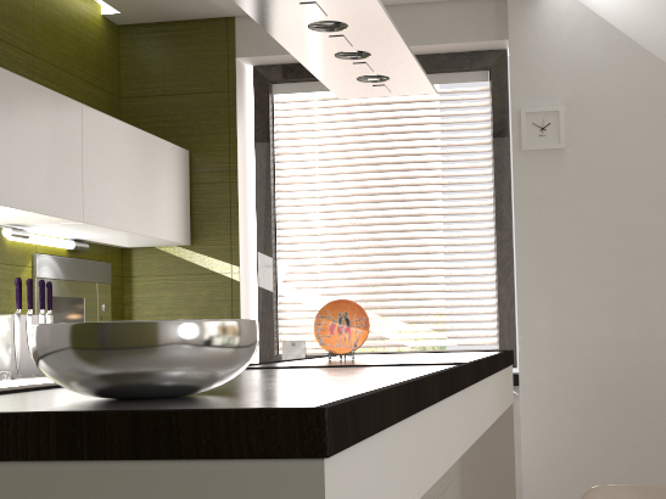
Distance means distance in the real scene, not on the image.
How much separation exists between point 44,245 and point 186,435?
10.8ft

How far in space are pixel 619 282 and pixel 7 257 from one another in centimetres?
241

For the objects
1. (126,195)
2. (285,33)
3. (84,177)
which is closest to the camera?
(285,33)

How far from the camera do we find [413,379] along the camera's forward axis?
5.76 ft

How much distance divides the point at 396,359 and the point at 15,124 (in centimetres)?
142

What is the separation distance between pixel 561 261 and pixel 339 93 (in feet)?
4.81

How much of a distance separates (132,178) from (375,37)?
5.88 feet

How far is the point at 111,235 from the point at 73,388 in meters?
3.02

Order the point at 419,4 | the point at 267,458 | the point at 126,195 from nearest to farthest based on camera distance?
the point at 267,458 < the point at 126,195 < the point at 419,4

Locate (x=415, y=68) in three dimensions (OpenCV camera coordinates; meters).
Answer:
(0.25, -0.53, 3.19)

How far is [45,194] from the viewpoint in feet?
12.1

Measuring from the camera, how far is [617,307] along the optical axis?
14.5 feet

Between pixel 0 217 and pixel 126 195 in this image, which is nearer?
pixel 0 217

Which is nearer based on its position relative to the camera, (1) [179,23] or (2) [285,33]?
(2) [285,33]

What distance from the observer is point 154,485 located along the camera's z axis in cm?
118

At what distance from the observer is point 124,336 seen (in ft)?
4.55

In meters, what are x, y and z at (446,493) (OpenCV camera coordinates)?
(0.38, 0.82, 3.58)

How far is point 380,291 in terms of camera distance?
4960 mm

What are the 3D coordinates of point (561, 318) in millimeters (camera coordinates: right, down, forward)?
(959, 288, 4463)

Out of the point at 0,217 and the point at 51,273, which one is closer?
the point at 0,217

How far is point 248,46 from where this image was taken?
4988mm

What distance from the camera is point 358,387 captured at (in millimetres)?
1618

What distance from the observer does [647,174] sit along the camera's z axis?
4425 mm
